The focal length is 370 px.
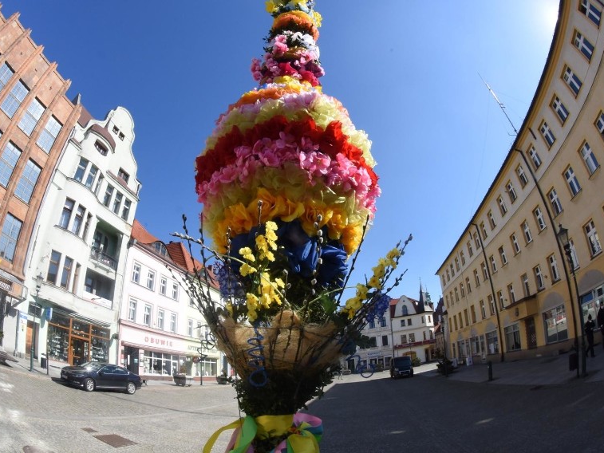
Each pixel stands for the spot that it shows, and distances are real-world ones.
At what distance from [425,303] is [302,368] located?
6691 centimetres

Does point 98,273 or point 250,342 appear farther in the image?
point 98,273

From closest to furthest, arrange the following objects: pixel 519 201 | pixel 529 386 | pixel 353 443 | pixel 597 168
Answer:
pixel 353 443, pixel 529 386, pixel 597 168, pixel 519 201

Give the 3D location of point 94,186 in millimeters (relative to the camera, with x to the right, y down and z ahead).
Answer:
(-12543, -2438, 21962)

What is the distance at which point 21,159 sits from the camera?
1784 cm

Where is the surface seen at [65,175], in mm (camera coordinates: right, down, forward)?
(-13143, -2811, 20098)

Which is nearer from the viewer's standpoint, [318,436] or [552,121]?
[318,436]

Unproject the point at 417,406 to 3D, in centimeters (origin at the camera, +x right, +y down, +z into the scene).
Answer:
(337, 527, 1097)

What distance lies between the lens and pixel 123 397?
1317cm

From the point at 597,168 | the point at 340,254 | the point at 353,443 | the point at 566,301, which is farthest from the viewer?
the point at 566,301

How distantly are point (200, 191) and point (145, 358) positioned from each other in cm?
2674

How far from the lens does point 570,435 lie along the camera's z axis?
16.9 ft

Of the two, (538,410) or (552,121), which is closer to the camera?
(538,410)

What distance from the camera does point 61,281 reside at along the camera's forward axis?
62.3ft

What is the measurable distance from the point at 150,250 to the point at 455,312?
105ft

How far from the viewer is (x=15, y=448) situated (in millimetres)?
4633

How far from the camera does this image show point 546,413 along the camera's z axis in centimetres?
697

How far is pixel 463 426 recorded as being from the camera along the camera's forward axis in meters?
7.12

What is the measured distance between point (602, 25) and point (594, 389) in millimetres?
13484

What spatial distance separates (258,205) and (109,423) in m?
8.01

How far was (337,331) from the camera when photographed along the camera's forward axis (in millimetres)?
1657

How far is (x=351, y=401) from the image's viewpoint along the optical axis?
13426mm

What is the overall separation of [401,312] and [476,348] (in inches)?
1265
